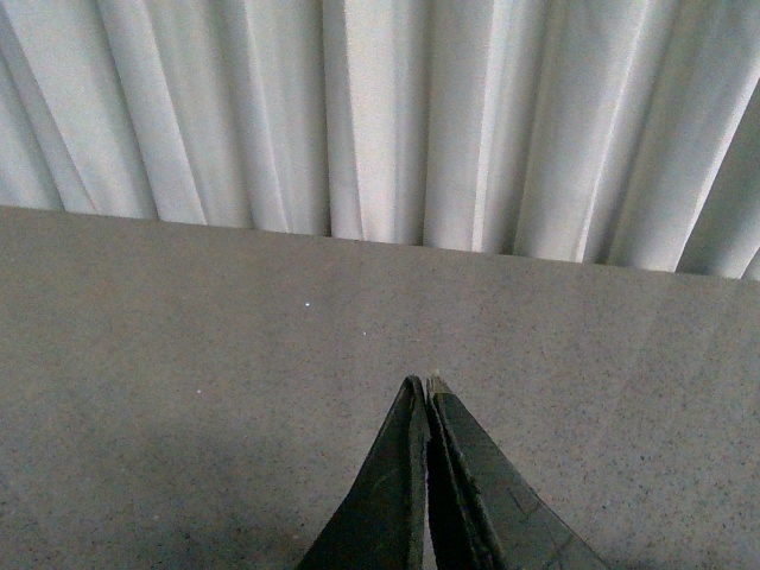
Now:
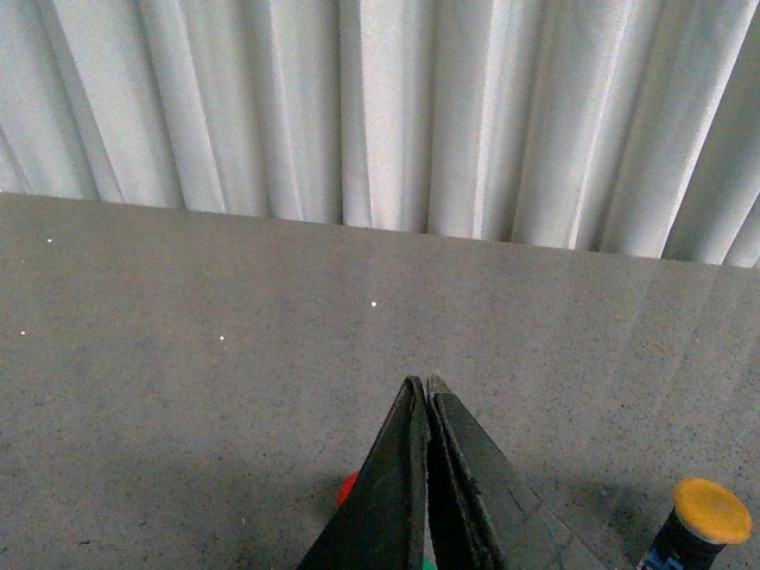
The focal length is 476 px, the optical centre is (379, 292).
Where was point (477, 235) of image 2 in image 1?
[477, 248]
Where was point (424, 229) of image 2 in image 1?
[419, 242]
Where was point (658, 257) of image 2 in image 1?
[672, 270]
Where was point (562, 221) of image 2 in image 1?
[568, 233]
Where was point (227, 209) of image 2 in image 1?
[206, 220]
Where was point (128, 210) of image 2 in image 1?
[100, 221]
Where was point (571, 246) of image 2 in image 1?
[579, 259]
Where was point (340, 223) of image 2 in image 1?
[328, 235]
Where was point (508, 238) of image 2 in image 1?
[510, 251]
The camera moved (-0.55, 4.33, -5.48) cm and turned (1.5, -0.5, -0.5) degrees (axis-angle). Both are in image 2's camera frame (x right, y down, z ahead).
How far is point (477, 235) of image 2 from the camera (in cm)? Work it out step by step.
In image 1: (477, 248)
Lens distortion: small
With the camera's turn undone = (477, 248) rotated by (-1.5, 0.5, 0.5) degrees = (481, 261)
Parallax in y = 261 - 235 = 26 px
Pixels from centre = 261 - 292 = -31 px
Depth = (focal length · move down - pixels from centre · move ahead) / parallax = (476 · 4.33 - (-31) · (-5.48)) / 26 = (2061.08 - 169.88) / 26 = 1891.2 / 26 = 72.7 cm
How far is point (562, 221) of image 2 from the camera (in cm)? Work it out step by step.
In image 1: (568, 233)
Lens distortion: small
With the camera's turn undone = (568, 233) rotated by (-1.5, 0.5, 0.5) degrees = (573, 247)
Parallax in y = 247 - 221 = 26 px
Pixels from centre = 247 - 292 = -45 px
Depth = (focal length · move down - pixels from centre · move ahead) / parallax = (476 · 4.33 - (-45) · (-5.48)) / 26 = (2061.08 - 246.6) / 26 = 1814.48 / 26 = 69.8 cm
